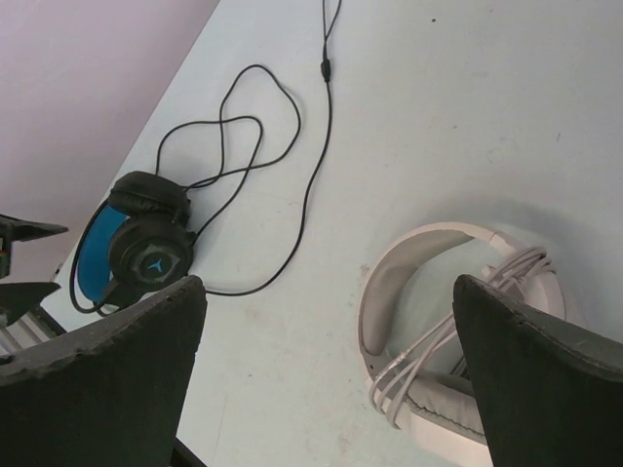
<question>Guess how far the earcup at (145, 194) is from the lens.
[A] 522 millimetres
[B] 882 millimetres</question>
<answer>[A] 522 millimetres</answer>
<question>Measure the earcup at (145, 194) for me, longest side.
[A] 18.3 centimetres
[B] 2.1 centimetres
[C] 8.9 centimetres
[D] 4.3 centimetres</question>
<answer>[C] 8.9 centimetres</answer>
